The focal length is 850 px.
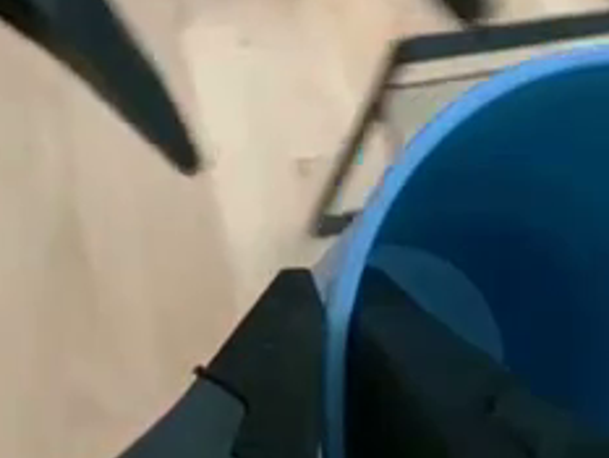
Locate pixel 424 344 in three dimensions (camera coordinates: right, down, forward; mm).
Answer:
(11, 11, 83)

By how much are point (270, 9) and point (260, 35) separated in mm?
22

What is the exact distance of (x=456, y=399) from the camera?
0.071 meters

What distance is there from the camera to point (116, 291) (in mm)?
440

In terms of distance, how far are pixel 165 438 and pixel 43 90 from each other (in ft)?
1.465

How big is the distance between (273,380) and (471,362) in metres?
0.019

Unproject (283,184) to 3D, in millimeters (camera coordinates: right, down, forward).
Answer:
(-13, -26, 479)

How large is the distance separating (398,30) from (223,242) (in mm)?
184

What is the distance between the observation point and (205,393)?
71 mm

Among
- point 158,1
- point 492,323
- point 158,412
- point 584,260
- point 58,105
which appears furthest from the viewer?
point 158,1

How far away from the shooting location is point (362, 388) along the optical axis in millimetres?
86

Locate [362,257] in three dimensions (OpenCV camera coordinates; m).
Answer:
(0.006, 0.003, 0.093)

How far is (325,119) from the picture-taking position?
1.638 feet

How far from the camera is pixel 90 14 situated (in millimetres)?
151

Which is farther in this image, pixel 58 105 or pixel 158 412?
pixel 58 105

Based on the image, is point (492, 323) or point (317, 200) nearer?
point (492, 323)

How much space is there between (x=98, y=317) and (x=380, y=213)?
1.185 ft

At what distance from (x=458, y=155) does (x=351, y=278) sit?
4.3 cm

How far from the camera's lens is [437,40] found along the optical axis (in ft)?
1.022

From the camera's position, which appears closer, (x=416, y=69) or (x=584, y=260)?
(x=584, y=260)

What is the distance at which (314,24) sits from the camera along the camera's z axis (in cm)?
52.5

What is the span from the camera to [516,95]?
0.110m

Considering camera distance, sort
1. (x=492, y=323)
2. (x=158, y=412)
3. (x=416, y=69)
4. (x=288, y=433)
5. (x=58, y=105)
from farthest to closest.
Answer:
(x=58, y=105), (x=158, y=412), (x=416, y=69), (x=492, y=323), (x=288, y=433)
